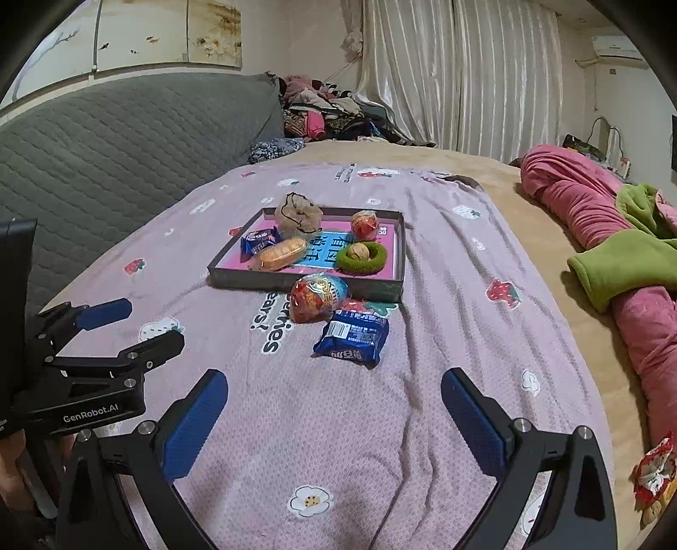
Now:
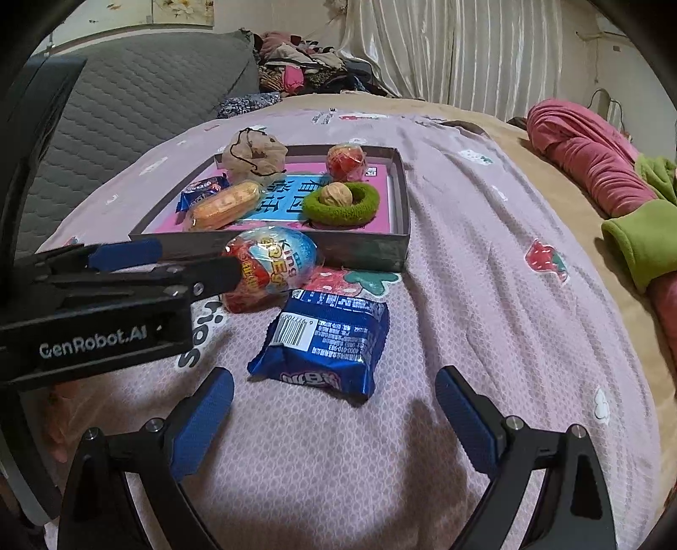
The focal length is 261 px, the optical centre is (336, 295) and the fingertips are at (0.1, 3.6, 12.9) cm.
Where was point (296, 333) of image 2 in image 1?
[339, 330]
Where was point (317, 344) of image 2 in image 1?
[350, 335]
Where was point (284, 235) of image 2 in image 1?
[331, 279]
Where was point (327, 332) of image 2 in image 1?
[355, 330]
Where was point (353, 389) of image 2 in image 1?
[368, 357]
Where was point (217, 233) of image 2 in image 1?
[279, 273]
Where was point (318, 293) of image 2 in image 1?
[350, 312]
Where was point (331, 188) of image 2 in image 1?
[356, 247]
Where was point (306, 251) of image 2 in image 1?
[342, 288]
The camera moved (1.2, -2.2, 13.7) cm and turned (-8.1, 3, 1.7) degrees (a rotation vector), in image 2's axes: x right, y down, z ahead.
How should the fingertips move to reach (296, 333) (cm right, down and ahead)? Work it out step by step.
In image 1: (339, 330)
Lens distortion: small
Corrected for the turn = (339, 330) rotated by (8.1, -3, -1.7) degrees = (326, 293)
Shift in y = 293 - 333 = -40 px
Pixels from centre = 293 - 295 = -2 px
Depth = (focal length * move down - pixels from centre * move ahead) / shift = (261 * (-2.2) - (-2) * 13.7) / (-40) = (-574.2 - (-27.4)) / (-40) = -546.8 / (-40) = 13.7 cm
Right of the camera = (x - centre x) * depth / focal length = (296 - 336) * 13.7 / 261 = -2.1 cm
Down from the camera = (y - centre y) * depth / focal length = (333 - 295) * 13.7 / 261 = 2.0 cm
From the fingertips = (right, down, depth) - fingertips = (-2.1, 2.0, 13.7) - (0.1, 3.6, 12.9) = (-2.2, -1.6, 0.8) cm
If I closed now, would that point be between the fingertips? maybe
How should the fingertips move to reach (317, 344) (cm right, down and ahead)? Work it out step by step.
In image 1: (350, 335)
Lens distortion: small
Corrected for the turn = (350, 335) rotated by (8.1, -3, -1.7) degrees = (337, 298)
Shift in y = 298 - 344 = -46 px
Pixels from centre = 298 - 295 = 3 px
Depth = (focal length * move down - pixels from centre * move ahead) / shift = (261 * (-2.2) - 3 * 13.7) / (-46) = (-574.2 - 41.1) / (-46) = -615.3 / (-46) = 13.4 cm
Right of the camera = (x - centre x) * depth / focal length = (317 - 336) * 13.4 / 261 = -1.0 cm
Down from the camera = (y - centre y) * depth / focal length = (344 - 295) * 13.4 / 261 = 2.5 cm
From the fingertips = (right, down, depth) - fingertips = (-1.0, 2.5, 13.4) - (0.1, 3.6, 12.9) = (-1.1, -1.1, 0.5) cm
If I closed now, would that point be between the fingertips? maybe
